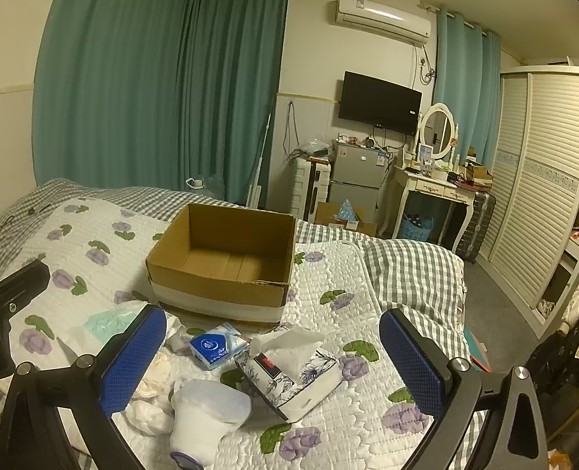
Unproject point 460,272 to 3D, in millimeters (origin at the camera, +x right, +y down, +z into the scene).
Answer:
(369, 80, 457)

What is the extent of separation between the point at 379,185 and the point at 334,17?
1599 mm

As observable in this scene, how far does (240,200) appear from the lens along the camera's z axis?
2.45 m

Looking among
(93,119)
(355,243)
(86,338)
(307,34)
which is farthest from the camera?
(307,34)

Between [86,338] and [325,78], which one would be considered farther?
[325,78]

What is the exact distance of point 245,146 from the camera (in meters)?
2.25

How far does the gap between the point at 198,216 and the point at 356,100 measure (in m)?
1.96

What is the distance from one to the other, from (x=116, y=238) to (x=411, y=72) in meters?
2.50

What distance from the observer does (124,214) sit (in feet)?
1.76

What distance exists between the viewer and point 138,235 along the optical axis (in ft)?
1.65

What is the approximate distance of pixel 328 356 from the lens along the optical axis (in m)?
0.26

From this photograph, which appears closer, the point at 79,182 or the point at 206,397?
the point at 206,397

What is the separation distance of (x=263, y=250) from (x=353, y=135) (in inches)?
75.01

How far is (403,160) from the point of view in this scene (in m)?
1.98

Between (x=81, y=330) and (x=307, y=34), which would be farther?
(x=307, y=34)

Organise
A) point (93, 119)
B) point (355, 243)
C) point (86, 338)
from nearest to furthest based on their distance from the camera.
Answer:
point (86, 338) → point (355, 243) → point (93, 119)

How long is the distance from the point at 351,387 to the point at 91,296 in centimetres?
40.9

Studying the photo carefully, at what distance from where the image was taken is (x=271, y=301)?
36.0cm

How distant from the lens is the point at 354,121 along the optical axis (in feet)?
6.68

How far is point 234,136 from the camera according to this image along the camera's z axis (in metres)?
2.18

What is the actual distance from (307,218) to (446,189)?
1205mm

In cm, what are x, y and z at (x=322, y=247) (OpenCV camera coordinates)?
(7.8, 2.9, 59.3)

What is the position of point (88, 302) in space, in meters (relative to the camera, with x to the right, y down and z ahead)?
(-0.319, 0.110, 0.305)
